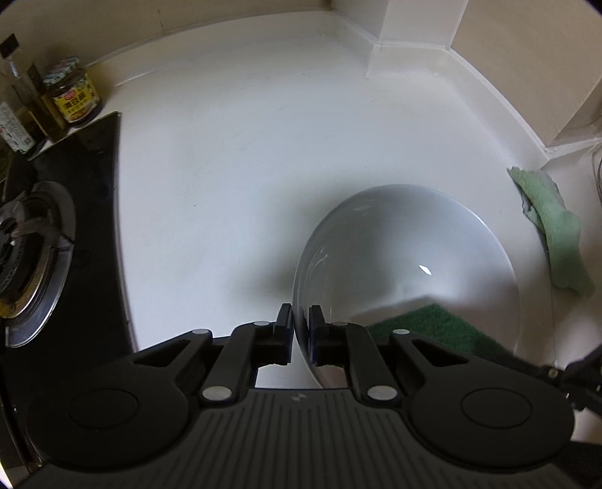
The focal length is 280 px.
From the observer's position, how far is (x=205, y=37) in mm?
336

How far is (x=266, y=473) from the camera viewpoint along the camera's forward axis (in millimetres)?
39

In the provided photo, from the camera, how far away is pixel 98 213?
0.238 metres

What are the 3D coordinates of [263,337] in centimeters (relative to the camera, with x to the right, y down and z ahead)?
(-1.4, 3.3, 10.0)

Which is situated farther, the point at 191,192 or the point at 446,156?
the point at 446,156

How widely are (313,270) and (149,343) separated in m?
0.151

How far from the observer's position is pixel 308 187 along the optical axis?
0.269m

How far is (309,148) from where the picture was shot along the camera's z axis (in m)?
0.289

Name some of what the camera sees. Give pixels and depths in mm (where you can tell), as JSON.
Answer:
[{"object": "green cloth", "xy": [553, 233]}, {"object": "white bowl", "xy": [406, 263], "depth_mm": 211}, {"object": "gas burner", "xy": [30, 256]}, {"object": "white counter", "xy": [245, 169], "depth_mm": 272}]

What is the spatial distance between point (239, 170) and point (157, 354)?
0.738 ft

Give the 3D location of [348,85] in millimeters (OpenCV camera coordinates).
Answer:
(65, -225, 343)

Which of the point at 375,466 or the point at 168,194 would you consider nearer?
the point at 375,466

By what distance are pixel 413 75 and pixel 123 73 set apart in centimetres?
47.4

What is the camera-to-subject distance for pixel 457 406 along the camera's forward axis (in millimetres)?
51

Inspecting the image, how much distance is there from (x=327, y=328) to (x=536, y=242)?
0.329 meters

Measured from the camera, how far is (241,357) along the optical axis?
0.077m

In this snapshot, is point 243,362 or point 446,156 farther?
point 446,156

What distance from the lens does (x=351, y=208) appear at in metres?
0.187
